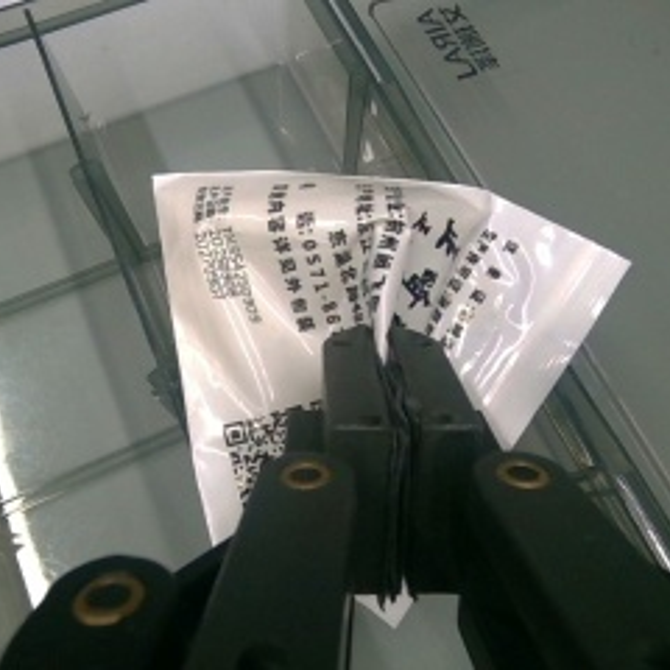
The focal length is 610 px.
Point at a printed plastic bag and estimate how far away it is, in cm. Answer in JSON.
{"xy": [305, 255], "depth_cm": 9.2}
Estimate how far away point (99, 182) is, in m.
0.17
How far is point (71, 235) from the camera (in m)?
0.16
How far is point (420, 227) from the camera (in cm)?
9.3
